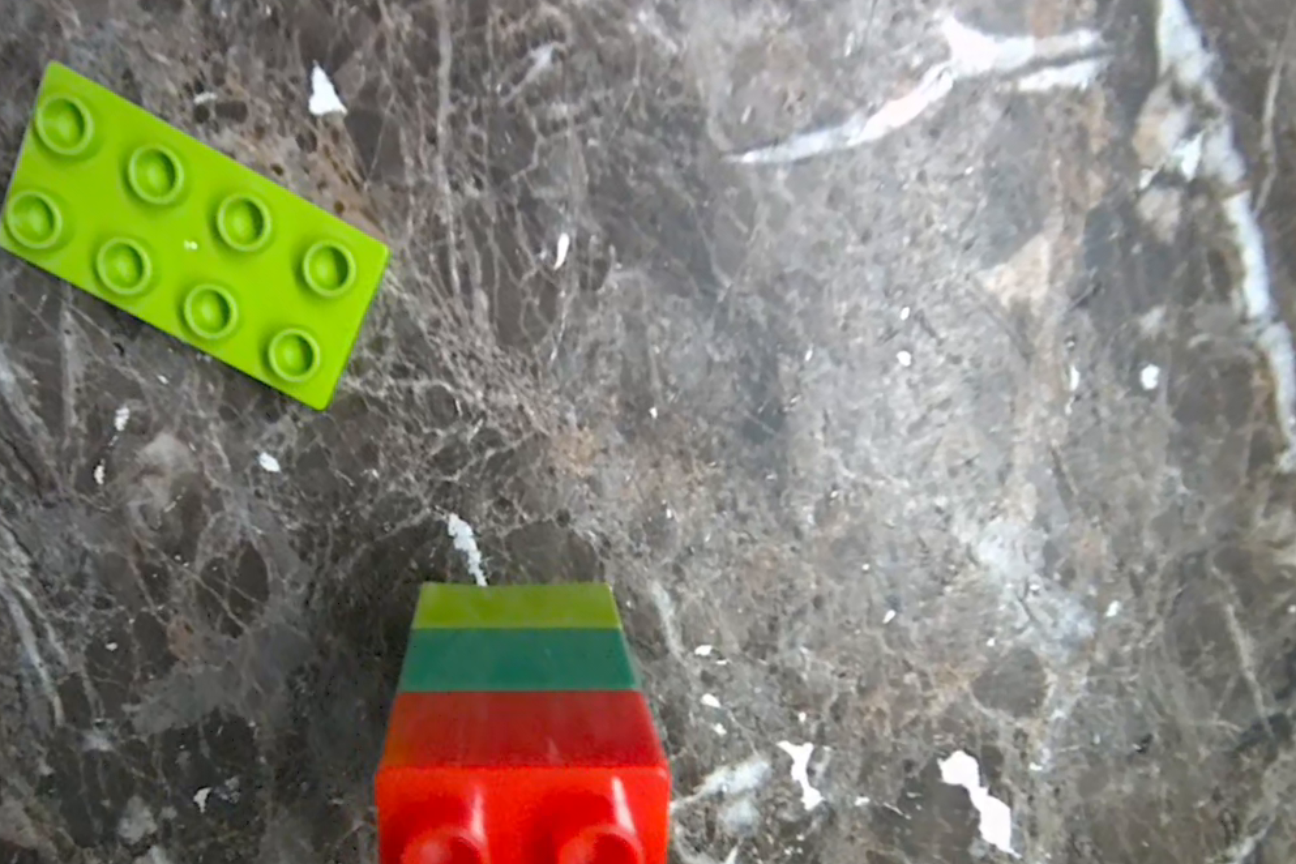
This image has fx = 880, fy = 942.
is the lime green brick at pixel column 133, row 213 less than 0.014 m across
Reply YES or NO.
NO.
The lime green brick at pixel column 133, row 213 stays put; if you carried the red toy brick at pixel column 525, row 785 there, would you move it right or left across the image?
Left.
If the red toy brick at pixel column 525, row 785 is the reference, is the lime green brick at pixel column 133, row 213 closer to the camera or farther away?
Farther.
If someone slid the lime green brick at pixel column 133, row 213 over to the red toy brick at pixel column 525, row 785, would it travel up or down in the frame?
Down.
